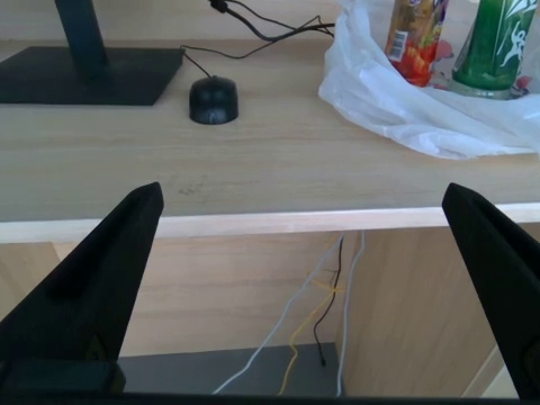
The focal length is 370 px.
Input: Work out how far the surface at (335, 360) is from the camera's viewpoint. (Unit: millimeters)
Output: around 1079 mm
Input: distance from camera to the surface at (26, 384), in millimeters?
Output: around 61 mm
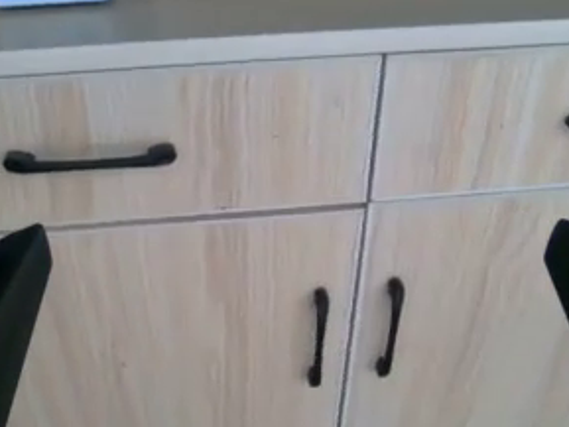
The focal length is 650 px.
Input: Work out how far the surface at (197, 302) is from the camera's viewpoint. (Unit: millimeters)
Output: around 596 mm
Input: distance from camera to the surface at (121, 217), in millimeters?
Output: around 532 mm
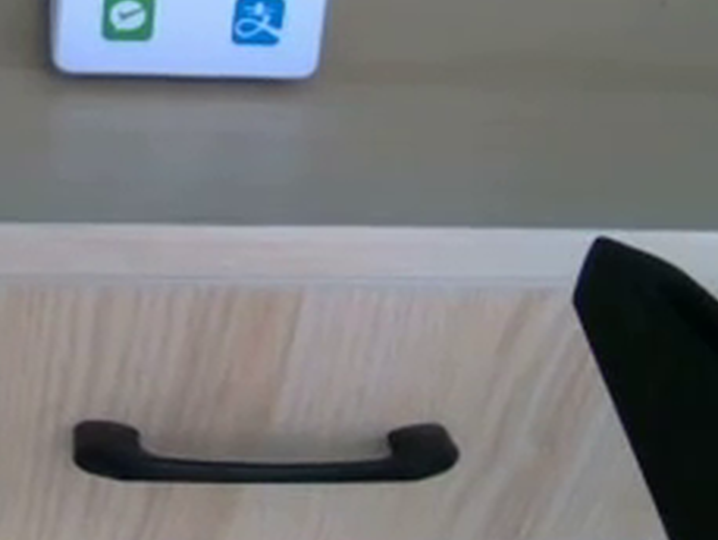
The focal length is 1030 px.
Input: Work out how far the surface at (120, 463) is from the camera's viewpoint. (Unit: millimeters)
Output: around 314 mm
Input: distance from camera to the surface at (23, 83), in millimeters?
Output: around 334 mm
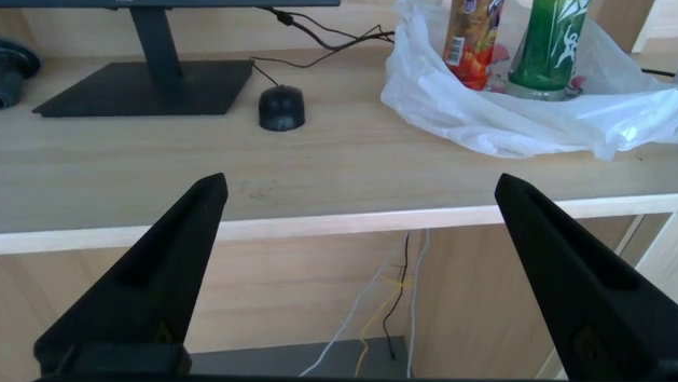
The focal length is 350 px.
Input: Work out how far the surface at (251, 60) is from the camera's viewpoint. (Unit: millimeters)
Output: around 548 mm
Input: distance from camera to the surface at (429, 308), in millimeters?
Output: around 849 mm
